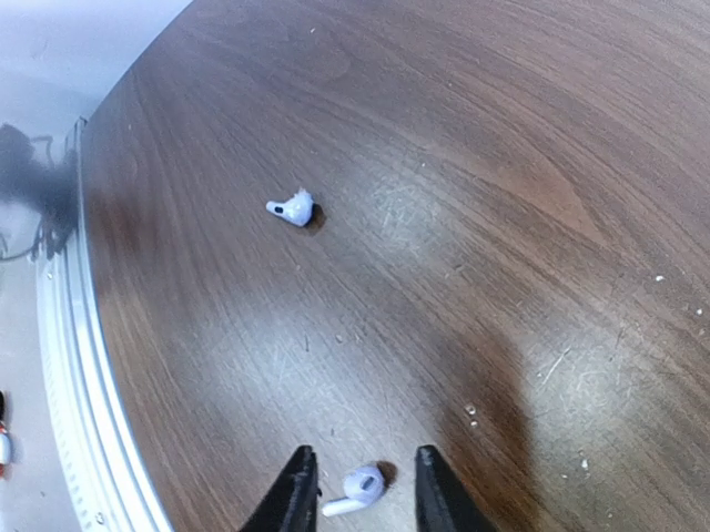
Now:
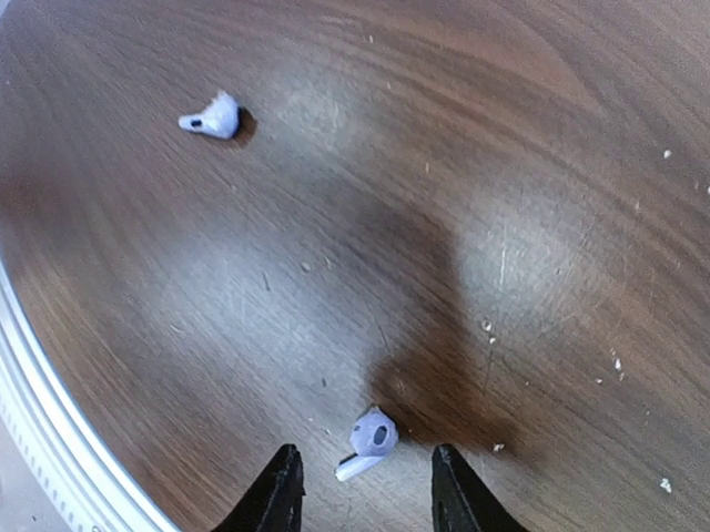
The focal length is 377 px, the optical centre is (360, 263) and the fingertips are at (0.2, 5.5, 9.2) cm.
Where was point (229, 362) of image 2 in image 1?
[262, 401]
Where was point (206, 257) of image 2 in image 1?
[265, 315]
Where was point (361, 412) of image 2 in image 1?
[355, 463]
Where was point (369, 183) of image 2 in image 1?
[400, 282]
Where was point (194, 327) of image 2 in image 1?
[242, 367]
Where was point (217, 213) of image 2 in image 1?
[282, 282]
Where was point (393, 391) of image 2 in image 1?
[385, 451]
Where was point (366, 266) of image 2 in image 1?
[385, 346]
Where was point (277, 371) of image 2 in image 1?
[298, 416]
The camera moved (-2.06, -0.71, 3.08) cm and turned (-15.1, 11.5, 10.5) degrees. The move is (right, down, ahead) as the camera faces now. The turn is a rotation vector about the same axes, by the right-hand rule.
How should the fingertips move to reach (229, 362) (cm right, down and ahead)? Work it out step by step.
Match in image 1: (262, 401)
Lens distortion: too large to triangulate
Depth ≈ 14.0 cm
Right of the camera ≈ -5.2 cm
Down from the camera ≈ 3.9 cm
From the fingertips = (right, down, depth) − fingertips = (-5.2, 3.9, 14.0) − (0.2, 5.5, 9.2) = (-5.4, -1.6, 4.8) cm
Between the fingers? no
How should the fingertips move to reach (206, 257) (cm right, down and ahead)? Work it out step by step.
Match in image 1: (265, 315)
Lens distortion: too large to triangulate
Depth ≈ 14.3 cm
Right of the camera ≈ -6.2 cm
Down from the camera ≈ -0.2 cm
From the fingertips = (right, down, depth) − fingertips = (-6.2, -0.2, 14.3) − (0.2, 5.5, 9.2) = (-6.4, -5.7, 5.1) cm
Between the fingers? no
